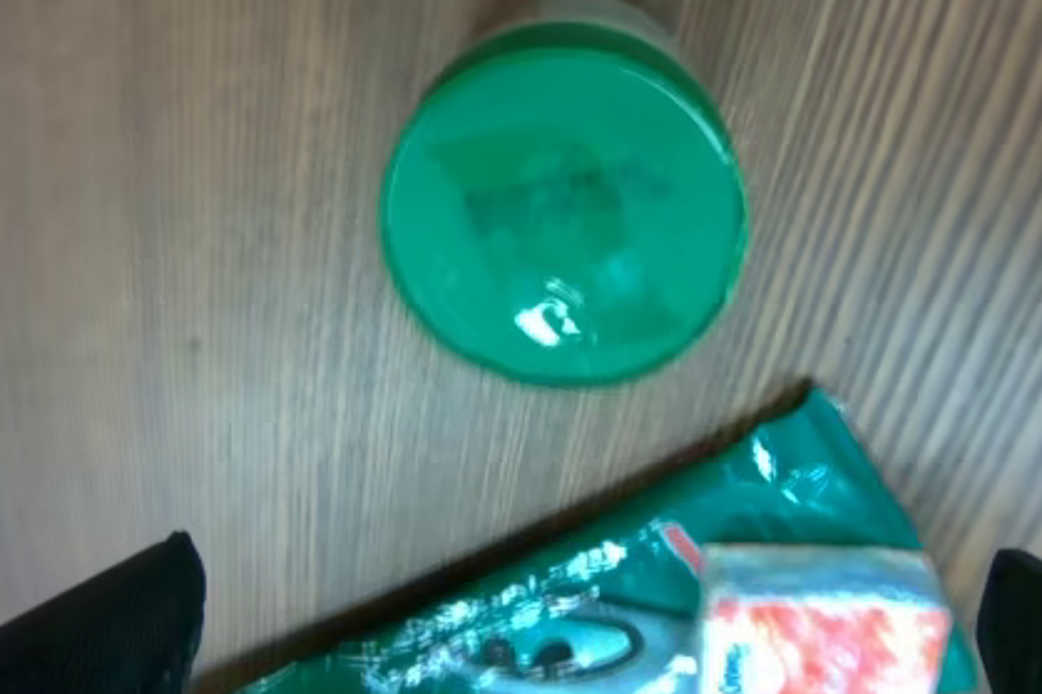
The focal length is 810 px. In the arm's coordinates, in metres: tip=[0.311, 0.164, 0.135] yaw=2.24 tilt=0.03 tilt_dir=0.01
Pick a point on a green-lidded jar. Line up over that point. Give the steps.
Green-lidded jar: at (563, 227)
Where the gripper would land: (597, 328)
Error right in the picture: about -0.006 m
Error up in the picture: about 0.019 m
Picture right, in the arm's axes = (cos(yaw), sin(yaw)) = (cos(2.24), sin(2.24)) = (-0.620, 0.784)
Picture up, in the arm's axes = (-sin(yaw), cos(yaw)) = (-0.784, -0.620)
Move = error right * picture right + error up * picture up = -0.006 * (-0.620, 0.784) + 0.019 * (-0.784, -0.620) = (-0.011, -0.016) m
Target = tip + move = (0.311, 0.164) + (-0.011, -0.016) = (0.300, 0.148) m
Distance to move = sqrt((-0.011)^2 + (-0.016)^2) = 0.019 m
Lined up already (within 0.02 m)? 0.019 < 0.02, so yes
